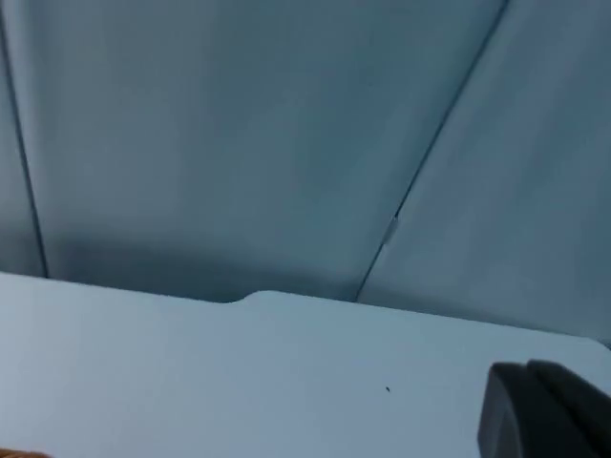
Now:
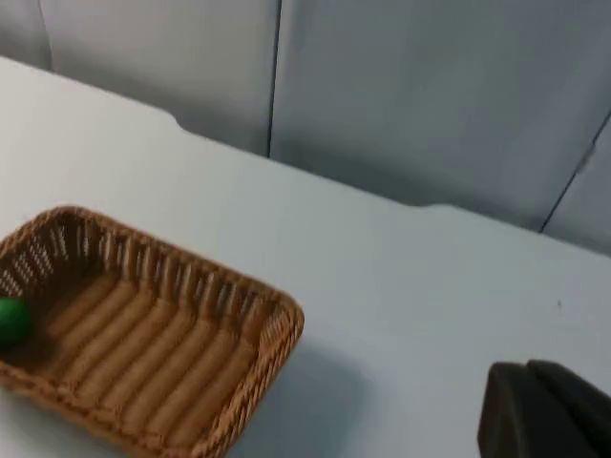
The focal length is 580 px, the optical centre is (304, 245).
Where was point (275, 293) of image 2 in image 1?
out of view
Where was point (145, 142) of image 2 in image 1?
out of view
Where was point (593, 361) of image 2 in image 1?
out of view
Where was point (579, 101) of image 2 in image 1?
[375, 188]
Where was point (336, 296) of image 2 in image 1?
out of view
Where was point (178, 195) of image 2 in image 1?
out of view
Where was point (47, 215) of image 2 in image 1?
out of view
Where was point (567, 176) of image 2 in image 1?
[375, 247]
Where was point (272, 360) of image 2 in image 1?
out of view
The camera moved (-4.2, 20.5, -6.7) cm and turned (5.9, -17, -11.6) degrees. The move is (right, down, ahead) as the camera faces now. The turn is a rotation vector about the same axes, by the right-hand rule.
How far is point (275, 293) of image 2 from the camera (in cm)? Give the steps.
Match in image 1: out of view, so can't triangulate
Depth by eye ≈ 51.3 cm
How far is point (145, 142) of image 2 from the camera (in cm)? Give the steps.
Match in image 1: out of view, so can't triangulate
Depth by eye ≈ 76.1 cm
